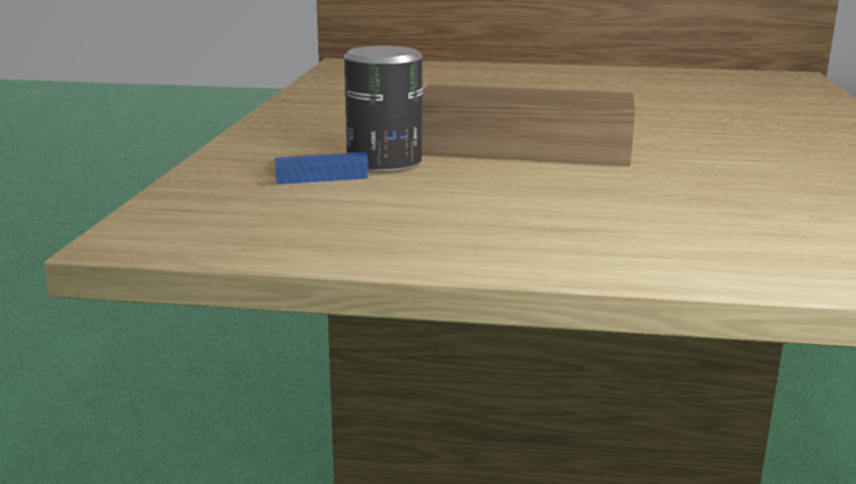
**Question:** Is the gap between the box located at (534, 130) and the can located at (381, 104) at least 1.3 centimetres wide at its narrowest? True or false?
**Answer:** false

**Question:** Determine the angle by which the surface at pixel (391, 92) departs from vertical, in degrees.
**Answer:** 0

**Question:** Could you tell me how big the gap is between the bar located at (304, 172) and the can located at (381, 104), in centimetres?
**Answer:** 0.6

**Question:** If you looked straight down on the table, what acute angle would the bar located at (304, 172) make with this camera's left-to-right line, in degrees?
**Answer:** 13

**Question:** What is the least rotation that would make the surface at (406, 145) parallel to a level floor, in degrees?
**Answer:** 90

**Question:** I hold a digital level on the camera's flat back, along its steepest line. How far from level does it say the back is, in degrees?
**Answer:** 69

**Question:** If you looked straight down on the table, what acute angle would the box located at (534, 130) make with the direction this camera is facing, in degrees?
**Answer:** 80

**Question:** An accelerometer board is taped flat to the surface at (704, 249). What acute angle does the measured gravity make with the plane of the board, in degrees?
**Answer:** 90

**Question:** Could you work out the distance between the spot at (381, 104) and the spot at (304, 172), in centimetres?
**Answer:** 9.5

